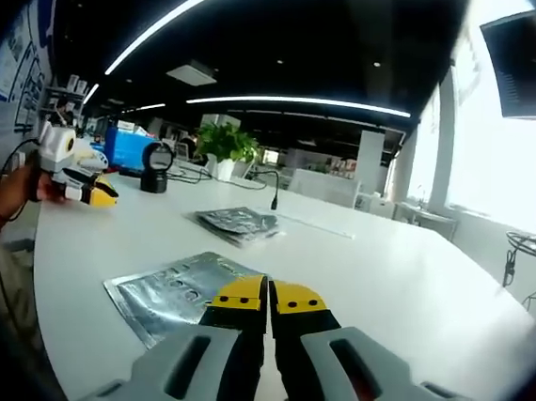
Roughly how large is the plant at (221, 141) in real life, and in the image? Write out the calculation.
Actual span ≈ 32.8 cm
Edges: (197, 141), (258, 143)
Span in pixels = √((258 - 197)² + (143 - 141)²) = 61 px
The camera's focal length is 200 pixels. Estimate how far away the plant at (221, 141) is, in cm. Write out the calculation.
Depth = focal length × actual span / span in pixels = 200 × 32.8 / 61 = 107.5 cm
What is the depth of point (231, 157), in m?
0.98
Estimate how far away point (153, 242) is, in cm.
22.4
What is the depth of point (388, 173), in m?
4.86
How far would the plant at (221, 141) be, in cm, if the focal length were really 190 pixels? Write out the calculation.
Depth = focal length × actual span / span in pixels = 190 × 32.8 / 61 = 102.2 cm
